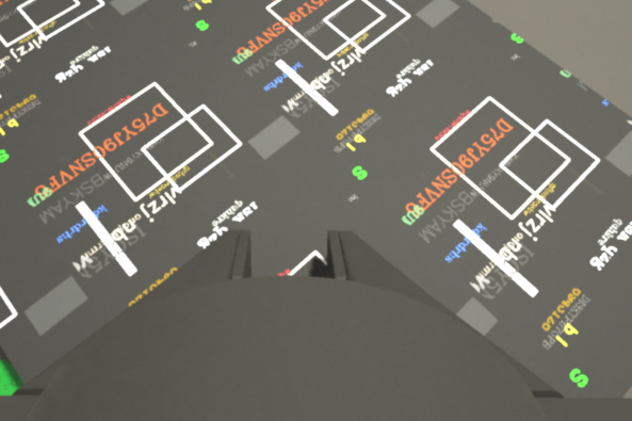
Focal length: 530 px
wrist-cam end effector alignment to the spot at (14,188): Left by 76 mm, up by 9 mm
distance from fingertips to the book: 42 mm
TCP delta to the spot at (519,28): Right by 84 mm, up by 47 mm, forward by 85 mm
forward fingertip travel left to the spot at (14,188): 22 mm
